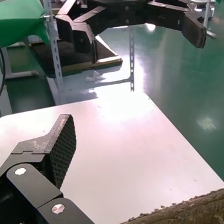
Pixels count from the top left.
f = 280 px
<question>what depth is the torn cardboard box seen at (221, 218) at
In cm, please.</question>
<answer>Around 39.2 cm.</answer>
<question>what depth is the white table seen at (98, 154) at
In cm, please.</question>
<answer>Around 88.7 cm.</answer>
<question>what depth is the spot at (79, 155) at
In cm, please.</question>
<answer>Around 89.0 cm.</answer>
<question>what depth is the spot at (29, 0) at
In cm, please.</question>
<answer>Around 168.0 cm.</answer>
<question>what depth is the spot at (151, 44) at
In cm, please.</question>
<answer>Around 346.6 cm.</answer>
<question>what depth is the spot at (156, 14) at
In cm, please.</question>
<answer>Around 30.9 cm.</answer>
